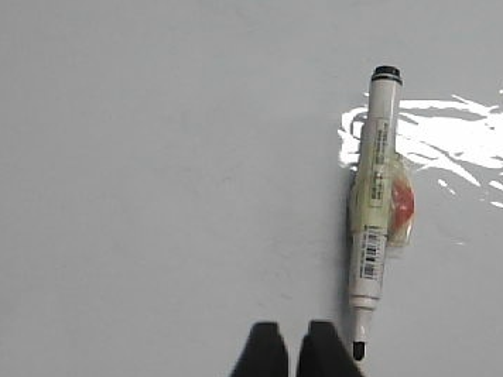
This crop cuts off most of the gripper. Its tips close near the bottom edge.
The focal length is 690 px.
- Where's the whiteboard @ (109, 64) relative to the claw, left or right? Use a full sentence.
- To bring the tool in line with the whiteboard @ (109, 64), nudge it left.
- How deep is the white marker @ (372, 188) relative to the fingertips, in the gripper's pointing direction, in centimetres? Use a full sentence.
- The white marker @ (372, 188) lies ahead of the gripper tips, along the gripper axis, by 19.8 cm.
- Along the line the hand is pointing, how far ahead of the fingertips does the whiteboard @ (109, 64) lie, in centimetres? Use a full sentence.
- The approach-axis offset between the TCP and the whiteboard @ (109, 64) is 27.2 cm.
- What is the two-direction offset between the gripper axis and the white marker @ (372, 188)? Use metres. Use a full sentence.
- In the gripper frame, pointing the fingers straight at the white marker @ (372, 188) calls for a shift of 0.039 m right and 0.046 m down.
